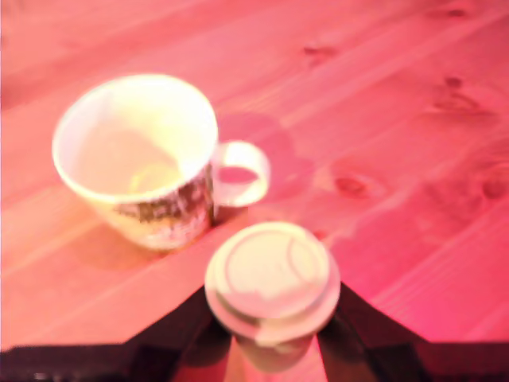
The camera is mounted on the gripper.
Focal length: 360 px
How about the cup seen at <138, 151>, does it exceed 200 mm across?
no
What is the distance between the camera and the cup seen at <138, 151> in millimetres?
243
